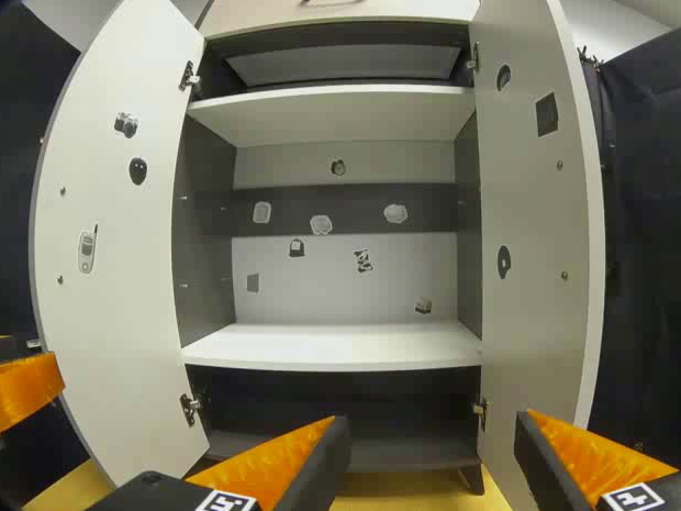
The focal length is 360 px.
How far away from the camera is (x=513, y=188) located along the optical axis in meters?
0.331

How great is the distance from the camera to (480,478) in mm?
436

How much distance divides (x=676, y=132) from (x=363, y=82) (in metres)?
0.860

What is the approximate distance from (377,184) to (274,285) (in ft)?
1.091

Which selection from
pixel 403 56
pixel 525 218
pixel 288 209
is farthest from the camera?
pixel 288 209

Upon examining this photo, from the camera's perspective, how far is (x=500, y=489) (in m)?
0.328

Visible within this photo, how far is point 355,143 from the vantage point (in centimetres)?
73.9

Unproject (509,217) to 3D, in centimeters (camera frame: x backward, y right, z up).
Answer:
(-34.6, 18.2, 4.9)

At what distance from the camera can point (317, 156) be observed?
2.454 ft

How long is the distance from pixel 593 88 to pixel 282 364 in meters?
1.355

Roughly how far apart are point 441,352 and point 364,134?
0.508 m

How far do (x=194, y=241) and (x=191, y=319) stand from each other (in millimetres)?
154

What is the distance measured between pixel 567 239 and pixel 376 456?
18.77 inches

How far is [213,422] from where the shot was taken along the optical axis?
557 mm

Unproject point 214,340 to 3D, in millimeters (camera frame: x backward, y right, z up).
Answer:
(-586, -233, -166)

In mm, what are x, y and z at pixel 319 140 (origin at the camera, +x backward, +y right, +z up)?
(-733, -57, 285)

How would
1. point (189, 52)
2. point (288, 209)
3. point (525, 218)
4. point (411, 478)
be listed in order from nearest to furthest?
1. point (525, 218)
2. point (189, 52)
3. point (411, 478)
4. point (288, 209)

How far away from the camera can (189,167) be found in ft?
1.842

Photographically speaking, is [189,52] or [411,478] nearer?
[189,52]

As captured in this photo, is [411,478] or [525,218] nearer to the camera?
[525,218]

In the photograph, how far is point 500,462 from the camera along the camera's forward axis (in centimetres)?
33.9

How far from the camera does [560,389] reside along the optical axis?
0.737 feet

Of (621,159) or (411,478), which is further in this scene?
(621,159)
